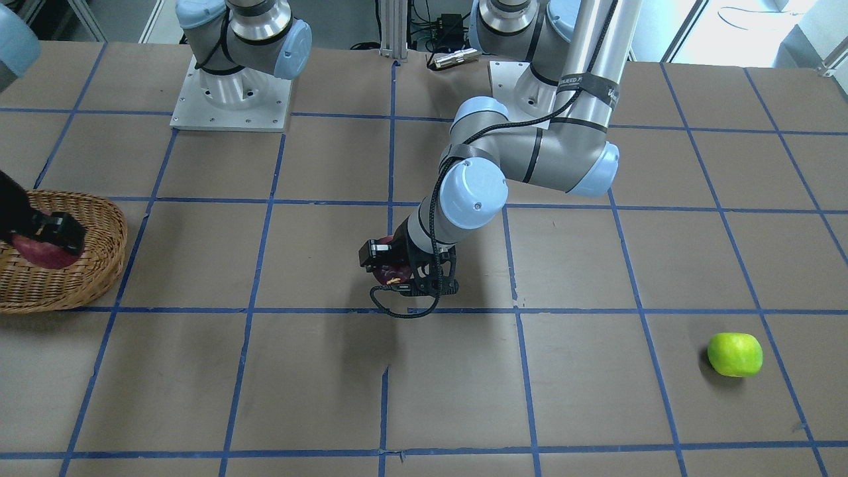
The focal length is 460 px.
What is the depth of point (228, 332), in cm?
81.9
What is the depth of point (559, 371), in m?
0.81
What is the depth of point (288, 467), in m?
0.72
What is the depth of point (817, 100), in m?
1.19
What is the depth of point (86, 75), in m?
1.11
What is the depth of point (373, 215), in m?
0.95
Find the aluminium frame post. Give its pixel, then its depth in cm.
(393, 13), 108.9 cm
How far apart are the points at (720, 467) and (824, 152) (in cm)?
81.9
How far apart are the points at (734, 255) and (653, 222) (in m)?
0.17
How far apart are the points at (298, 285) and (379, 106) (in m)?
0.48
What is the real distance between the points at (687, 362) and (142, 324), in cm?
97.8
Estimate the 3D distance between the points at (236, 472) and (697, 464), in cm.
73.1
